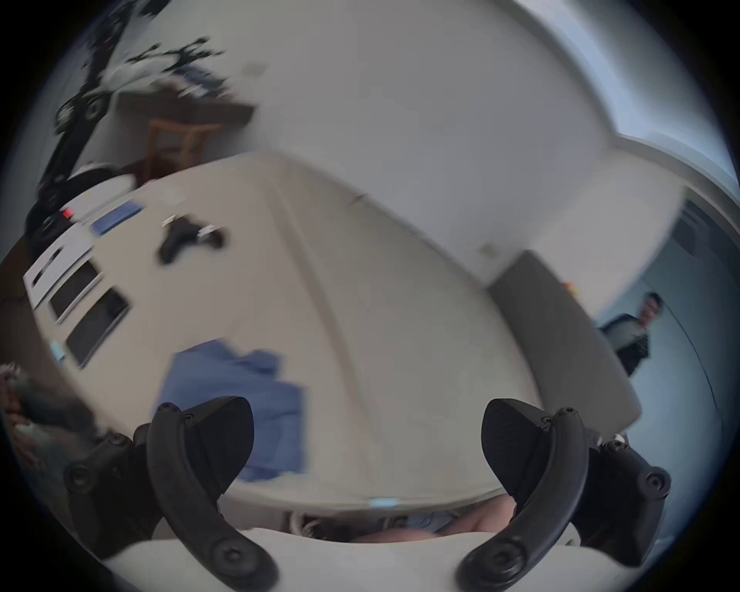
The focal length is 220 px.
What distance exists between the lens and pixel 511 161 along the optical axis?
1.096 m

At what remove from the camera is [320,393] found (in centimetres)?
38.6

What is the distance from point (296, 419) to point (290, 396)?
0.042 metres

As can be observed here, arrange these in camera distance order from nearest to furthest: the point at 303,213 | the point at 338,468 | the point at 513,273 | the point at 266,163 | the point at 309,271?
the point at 338,468, the point at 309,271, the point at 303,213, the point at 266,163, the point at 513,273

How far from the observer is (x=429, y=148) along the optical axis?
112.9cm

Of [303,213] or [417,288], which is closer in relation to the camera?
[303,213]

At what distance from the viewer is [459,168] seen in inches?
46.68

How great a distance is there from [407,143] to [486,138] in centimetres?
53.5

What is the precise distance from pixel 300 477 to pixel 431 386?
0.425 metres

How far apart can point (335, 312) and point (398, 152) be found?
114.6 cm

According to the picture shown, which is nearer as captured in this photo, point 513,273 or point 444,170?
point 444,170

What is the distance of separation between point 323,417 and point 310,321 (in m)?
0.218

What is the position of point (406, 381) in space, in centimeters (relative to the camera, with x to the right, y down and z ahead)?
(9.4, 21.9, 53.8)

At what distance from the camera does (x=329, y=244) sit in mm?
765

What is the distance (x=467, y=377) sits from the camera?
2.332 feet

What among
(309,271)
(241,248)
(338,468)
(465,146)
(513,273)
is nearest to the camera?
(338,468)

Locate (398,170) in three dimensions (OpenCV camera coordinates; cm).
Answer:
(17.9, -80.3, 123.5)

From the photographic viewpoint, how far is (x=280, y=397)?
1.055 feet

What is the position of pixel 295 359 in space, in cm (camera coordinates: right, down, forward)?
(-14.8, 12.3, 40.4)

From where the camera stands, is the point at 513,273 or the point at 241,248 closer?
the point at 241,248

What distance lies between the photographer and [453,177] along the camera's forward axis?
123.3cm

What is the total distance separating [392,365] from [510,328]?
1.190 metres

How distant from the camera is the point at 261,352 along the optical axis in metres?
0.364
